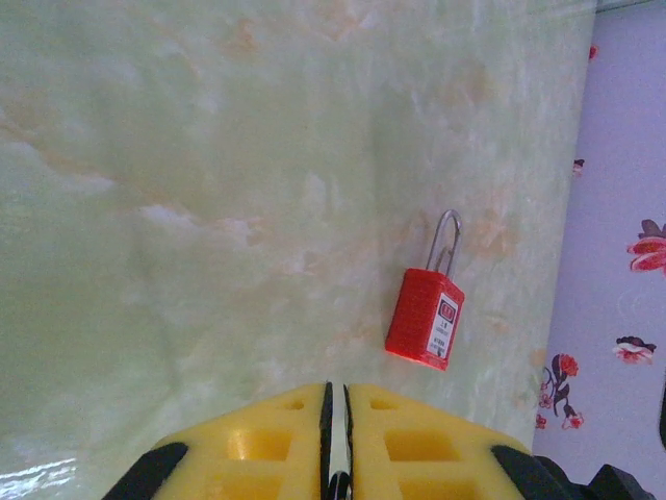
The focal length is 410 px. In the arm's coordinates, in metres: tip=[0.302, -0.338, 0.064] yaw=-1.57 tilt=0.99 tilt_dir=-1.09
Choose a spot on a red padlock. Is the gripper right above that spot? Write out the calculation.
Red padlock: pixel (425, 317)
Spot straight below the gripper: (210, 335)
Offset right in the picture ≈ 0.111 m
Offset up in the picture ≈ -0.015 m, ignoring height (the point only appears above the landing spot because of the viewpoint)
Picture right, in the arm's axes = (cos(yaw), sin(yaw)) = (cos(-1.57), sin(-1.57)) = (0.001, -1.000)
Picture up, in the arm's axes = (-sin(yaw), cos(yaw)) = (1.000, 0.001)
Move = offset right × picture right + offset up × picture up = 0.111 × (0.001, -1.000) + (-0.015) × (1.000, 0.001) = (-0.015, -0.111) m
Goal = tip + move = (0.302, -0.338) + (-0.015, -0.111) = (0.287, -0.449) m
Distance to move = √((-0.015)² + (-0.111)²) = 0.112 m
Lined up (within 0.02 m)? 0.112 ≥ 0.02, so no
